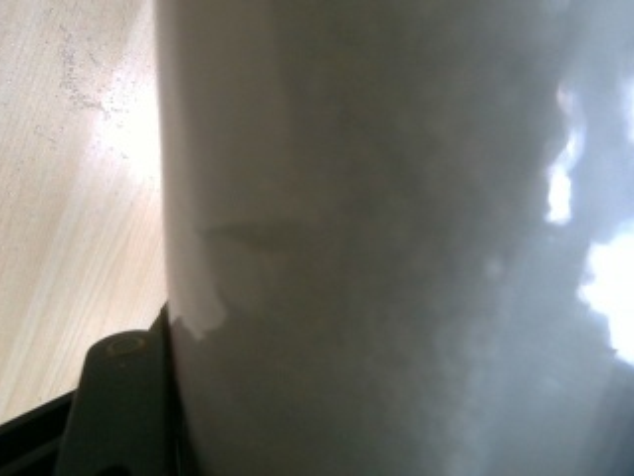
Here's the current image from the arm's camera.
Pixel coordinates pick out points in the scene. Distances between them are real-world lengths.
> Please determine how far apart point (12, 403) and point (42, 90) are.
0.15m
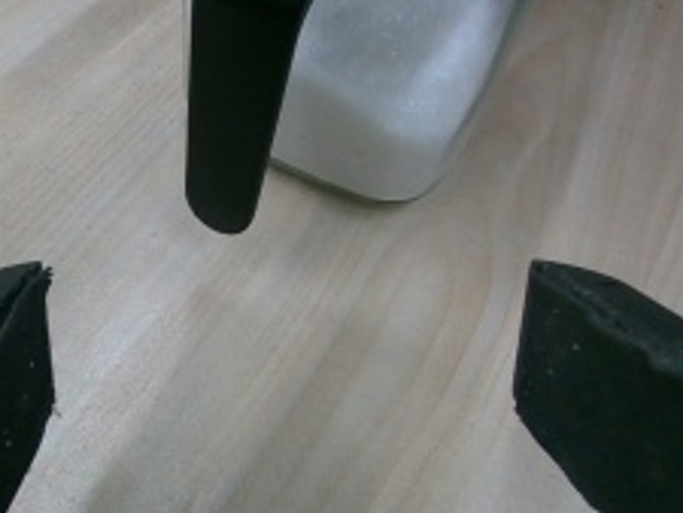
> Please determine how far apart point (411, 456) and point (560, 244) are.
0.07m
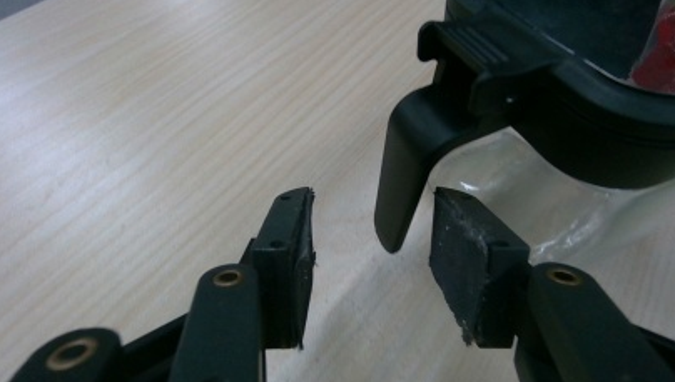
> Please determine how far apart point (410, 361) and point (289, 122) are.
0.13m
